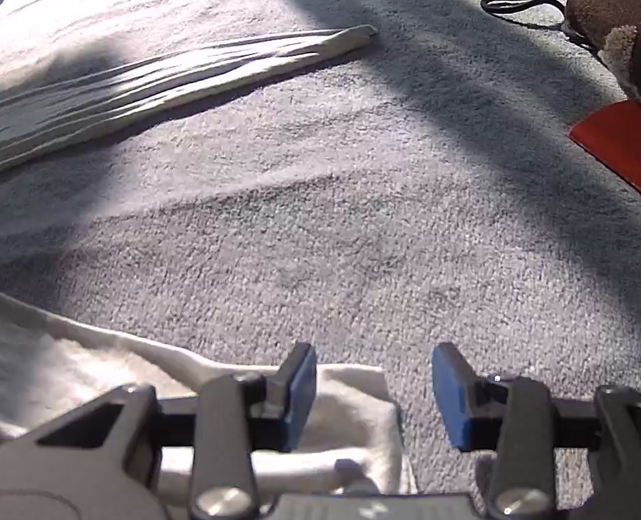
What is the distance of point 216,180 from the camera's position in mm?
284

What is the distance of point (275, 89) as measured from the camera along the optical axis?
0.350m

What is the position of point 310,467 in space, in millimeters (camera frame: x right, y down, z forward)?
(-4, 65, 151)

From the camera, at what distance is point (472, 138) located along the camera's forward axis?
0.275m

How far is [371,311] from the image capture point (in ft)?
0.687

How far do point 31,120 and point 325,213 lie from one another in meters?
0.318

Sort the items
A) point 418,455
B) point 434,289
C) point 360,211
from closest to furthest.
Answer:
1. point 418,455
2. point 434,289
3. point 360,211

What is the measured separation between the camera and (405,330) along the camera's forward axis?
200 millimetres

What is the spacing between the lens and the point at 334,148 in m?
0.290

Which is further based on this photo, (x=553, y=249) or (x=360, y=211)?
(x=360, y=211)

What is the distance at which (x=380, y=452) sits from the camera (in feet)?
0.533

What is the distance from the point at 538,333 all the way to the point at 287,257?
11.7 centimetres

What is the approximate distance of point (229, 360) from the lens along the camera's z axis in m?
0.204

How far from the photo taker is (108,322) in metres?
0.227

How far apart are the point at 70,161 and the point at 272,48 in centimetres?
18.3

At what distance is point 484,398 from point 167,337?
0.520ft

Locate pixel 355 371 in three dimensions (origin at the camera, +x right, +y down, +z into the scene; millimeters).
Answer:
(13, 42, 189)

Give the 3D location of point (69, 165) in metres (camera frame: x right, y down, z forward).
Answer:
(-0.181, -0.065, 0.330)

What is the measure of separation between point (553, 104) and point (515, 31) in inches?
4.53

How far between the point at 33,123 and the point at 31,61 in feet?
0.642

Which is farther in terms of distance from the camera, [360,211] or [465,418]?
[360,211]

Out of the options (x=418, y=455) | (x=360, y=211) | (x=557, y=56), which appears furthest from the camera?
(x=557, y=56)

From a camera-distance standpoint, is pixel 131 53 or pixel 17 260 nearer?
pixel 17 260
